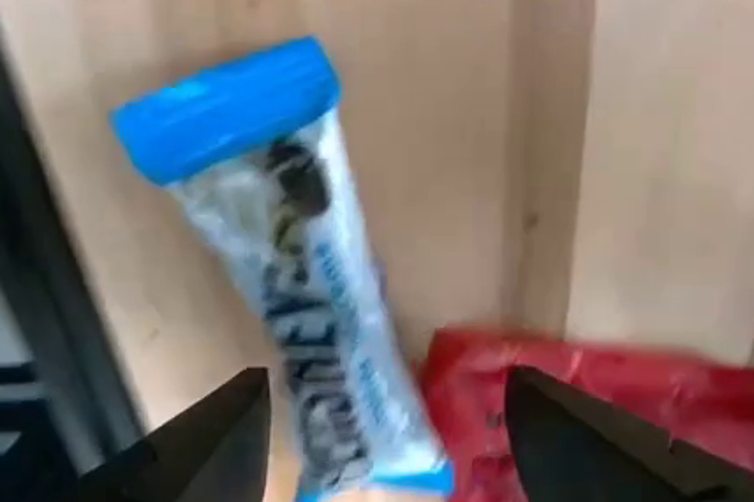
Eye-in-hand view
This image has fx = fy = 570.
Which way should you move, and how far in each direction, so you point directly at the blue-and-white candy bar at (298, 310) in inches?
It needs 0.7 in to the left and 0.7 in up.
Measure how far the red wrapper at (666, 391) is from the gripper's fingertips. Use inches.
approx 2.1 in
